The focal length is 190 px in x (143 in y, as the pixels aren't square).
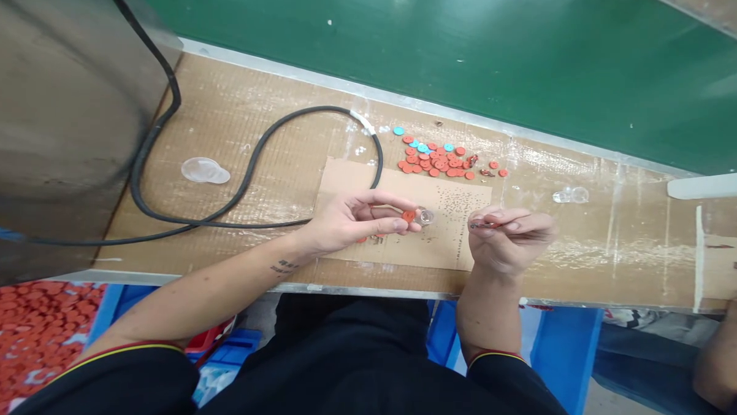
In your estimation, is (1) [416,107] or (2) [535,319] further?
(2) [535,319]

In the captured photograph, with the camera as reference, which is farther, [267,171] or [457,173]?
[457,173]

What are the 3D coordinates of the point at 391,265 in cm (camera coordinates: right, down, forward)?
(3.6, 11.8, 29.1)

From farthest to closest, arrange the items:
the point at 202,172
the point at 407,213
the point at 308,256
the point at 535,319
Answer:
the point at 535,319 > the point at 202,172 > the point at 308,256 > the point at 407,213

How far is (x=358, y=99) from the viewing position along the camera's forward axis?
312 millimetres

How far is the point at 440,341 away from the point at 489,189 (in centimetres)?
53.8

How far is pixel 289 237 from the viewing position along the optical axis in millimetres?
198

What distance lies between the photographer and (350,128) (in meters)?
0.305

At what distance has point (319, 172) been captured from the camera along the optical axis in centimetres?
28.9

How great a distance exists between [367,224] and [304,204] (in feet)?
0.474

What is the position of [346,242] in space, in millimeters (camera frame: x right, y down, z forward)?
(-20, 43, 177)

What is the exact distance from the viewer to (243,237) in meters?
0.266

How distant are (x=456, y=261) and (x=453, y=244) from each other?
4.0cm

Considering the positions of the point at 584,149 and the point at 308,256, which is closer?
the point at 308,256

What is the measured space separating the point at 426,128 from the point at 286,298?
531mm

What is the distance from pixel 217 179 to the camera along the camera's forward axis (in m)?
0.244

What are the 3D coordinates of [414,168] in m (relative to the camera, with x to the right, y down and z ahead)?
(0.075, -0.083, 0.312)

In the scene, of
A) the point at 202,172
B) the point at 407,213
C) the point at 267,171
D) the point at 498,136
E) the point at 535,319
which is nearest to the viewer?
the point at 407,213

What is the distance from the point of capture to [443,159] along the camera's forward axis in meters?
0.320

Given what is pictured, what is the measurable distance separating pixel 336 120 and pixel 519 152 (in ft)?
1.120

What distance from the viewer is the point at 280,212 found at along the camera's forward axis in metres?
0.274

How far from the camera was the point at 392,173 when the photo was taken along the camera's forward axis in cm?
30.6

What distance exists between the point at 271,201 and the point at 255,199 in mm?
22
